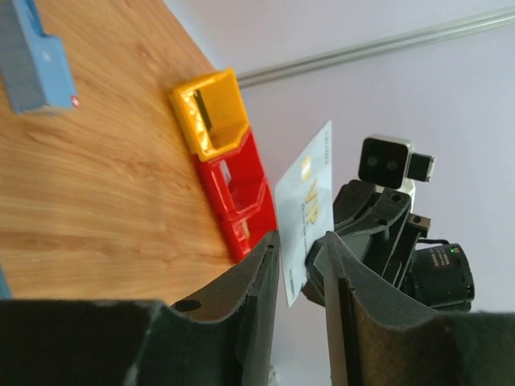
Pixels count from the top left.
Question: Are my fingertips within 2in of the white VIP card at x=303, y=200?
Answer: yep

